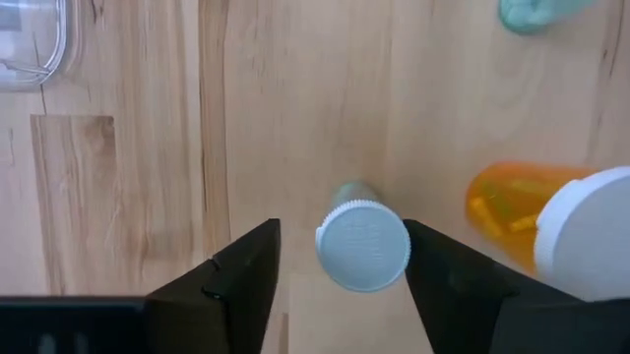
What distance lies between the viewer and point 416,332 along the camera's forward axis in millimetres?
162

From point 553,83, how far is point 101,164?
0.217m

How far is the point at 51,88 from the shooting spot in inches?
6.06

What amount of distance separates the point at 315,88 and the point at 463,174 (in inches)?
3.14

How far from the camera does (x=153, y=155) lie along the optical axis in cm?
15.6

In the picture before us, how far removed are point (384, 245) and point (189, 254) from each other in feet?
0.387

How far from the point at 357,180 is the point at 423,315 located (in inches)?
2.93

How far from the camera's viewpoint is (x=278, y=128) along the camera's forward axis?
0.151 meters

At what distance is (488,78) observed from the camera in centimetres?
14.2

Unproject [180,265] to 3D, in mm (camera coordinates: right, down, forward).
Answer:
(-70, 45, 164)

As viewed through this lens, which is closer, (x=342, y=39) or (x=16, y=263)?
(x=342, y=39)

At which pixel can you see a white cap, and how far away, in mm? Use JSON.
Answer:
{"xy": [362, 246], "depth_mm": 81}

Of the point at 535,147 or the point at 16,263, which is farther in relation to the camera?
the point at 16,263

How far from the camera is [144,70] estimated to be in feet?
0.492

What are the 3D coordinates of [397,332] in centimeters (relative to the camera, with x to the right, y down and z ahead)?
(4.1, 7.9, 16.3)

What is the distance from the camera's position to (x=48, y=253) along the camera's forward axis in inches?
6.57

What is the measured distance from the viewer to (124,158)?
6.18 inches

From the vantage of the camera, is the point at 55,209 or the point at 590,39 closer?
the point at 590,39
